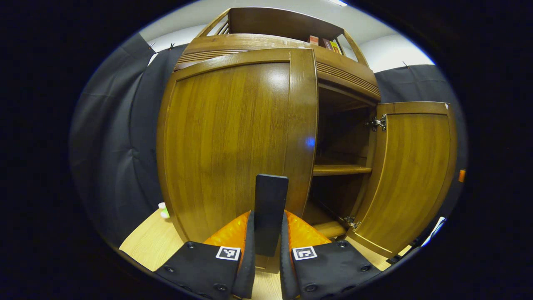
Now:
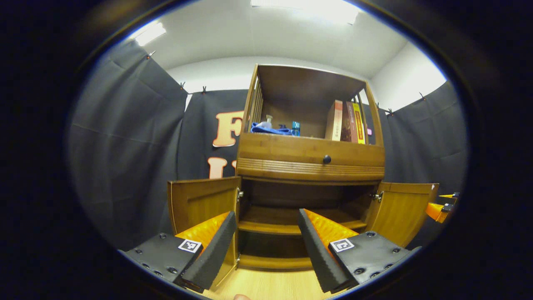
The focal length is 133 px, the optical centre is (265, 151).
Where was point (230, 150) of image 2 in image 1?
hidden
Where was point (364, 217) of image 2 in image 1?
[364, 159]
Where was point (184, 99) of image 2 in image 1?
[149, 57]
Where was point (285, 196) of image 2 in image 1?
hidden
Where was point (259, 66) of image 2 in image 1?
[231, 9]
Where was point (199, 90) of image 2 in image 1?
[167, 47]
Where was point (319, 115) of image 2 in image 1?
hidden
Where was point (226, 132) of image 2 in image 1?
hidden
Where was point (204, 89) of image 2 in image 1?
[171, 45]
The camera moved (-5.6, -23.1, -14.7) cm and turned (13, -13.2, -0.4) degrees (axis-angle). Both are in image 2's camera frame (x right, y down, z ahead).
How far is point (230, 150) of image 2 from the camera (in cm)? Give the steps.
Same point in image 1: hidden, so can't triangulate
Estimated depth ≈ 96.5 cm
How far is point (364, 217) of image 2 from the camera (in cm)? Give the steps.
Same point in image 1: (364, 159)
Lens distortion: too large to triangulate
Estimated depth ≈ 39.5 cm
